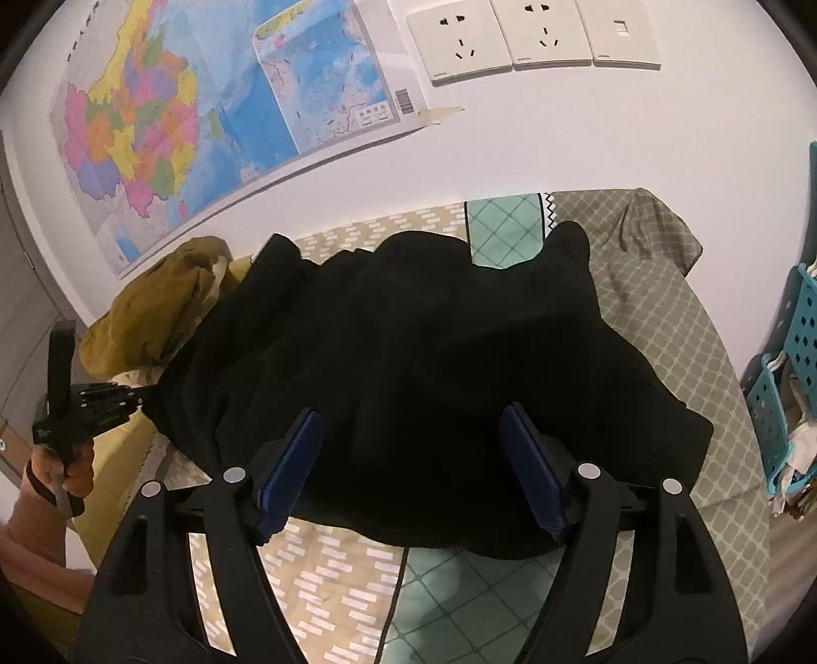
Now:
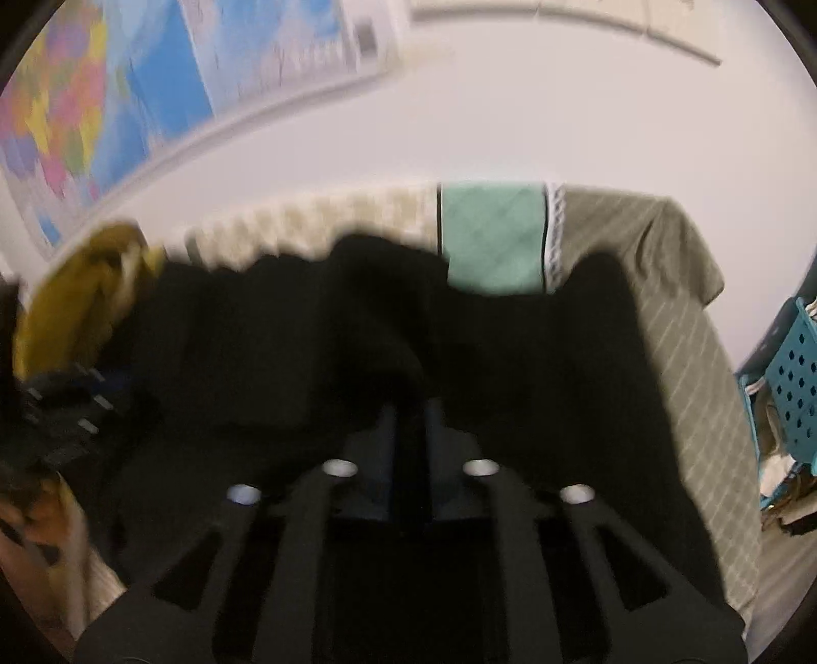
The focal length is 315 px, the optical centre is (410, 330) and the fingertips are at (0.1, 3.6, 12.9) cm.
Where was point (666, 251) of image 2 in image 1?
[645, 230]
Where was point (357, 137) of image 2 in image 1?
[406, 172]
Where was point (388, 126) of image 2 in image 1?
[427, 164]
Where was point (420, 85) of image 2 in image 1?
[445, 133]
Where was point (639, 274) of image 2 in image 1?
[621, 249]
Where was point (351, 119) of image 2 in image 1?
[400, 160]
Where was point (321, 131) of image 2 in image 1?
[380, 169]
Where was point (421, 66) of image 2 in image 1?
[444, 118]
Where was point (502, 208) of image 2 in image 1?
[510, 213]
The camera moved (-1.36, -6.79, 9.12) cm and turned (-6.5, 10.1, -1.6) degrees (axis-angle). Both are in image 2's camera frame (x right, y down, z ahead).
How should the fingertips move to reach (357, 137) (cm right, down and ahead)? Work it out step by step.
Same point in image 1: (406, 172)
Lens distortion: too large to triangulate
Depth by eye ≈ 21.5 cm
Right of the camera ≈ -4.3 cm
Down from the camera ≈ -15.4 cm
Offset = (right, down, depth) - fingertips = (-4.3, -15.4, 21.5) - (0.1, 3.6, 12.9) = (-4.4, -19.0, 8.6) cm
Is that point where the fingertips would close? no
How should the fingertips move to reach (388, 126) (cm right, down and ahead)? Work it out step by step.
Same point in image 1: (427, 164)
Lens distortion: too large to triangulate
Depth by eye ≈ 20.6 cm
Right of the camera ≈ -1.7 cm
Down from the camera ≈ -15.7 cm
Offset = (right, down, depth) - fingertips = (-1.7, -15.7, 20.6) - (0.1, 3.6, 12.9) = (-1.8, -19.3, 7.7) cm
Is that point where the fingertips would close? no
